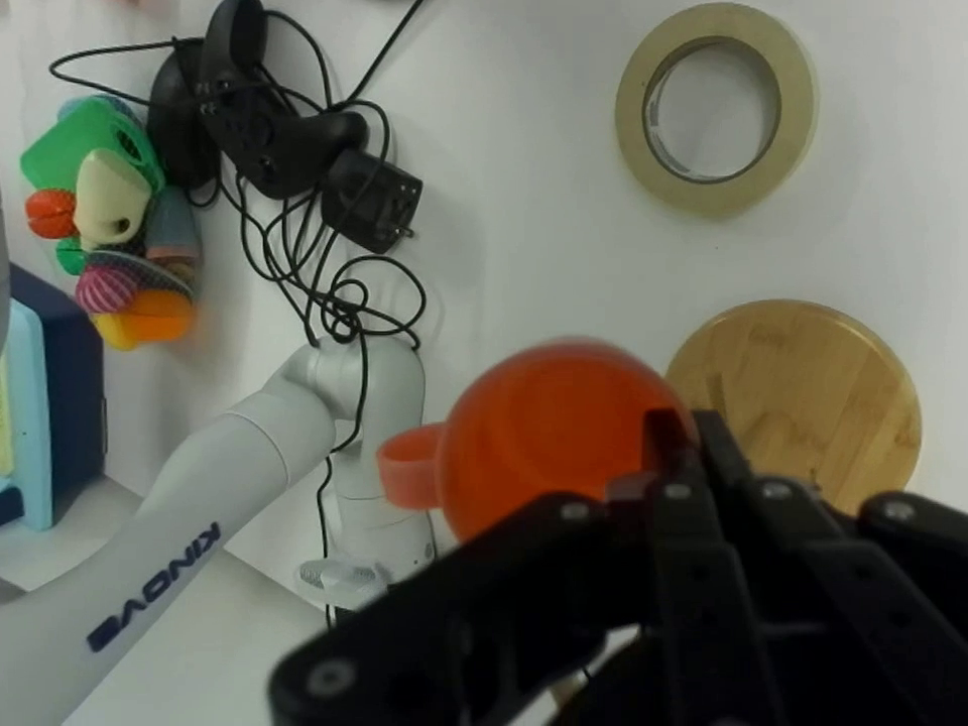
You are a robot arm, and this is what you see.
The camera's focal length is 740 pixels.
Prompt: Nudge the black plug a little rightward in the picture: are the cup and the black plug then further apart or closer together?
Response: Closer together.

Prompt: To approach the black plug from the side facing the cup, do I come in from the right or left, in the camera view?
Response: Right.

Prompt: If this scene were split into depth-ordered layers for compositing, would the layer for the cup sit below the layer for the black plug?
Response: No.

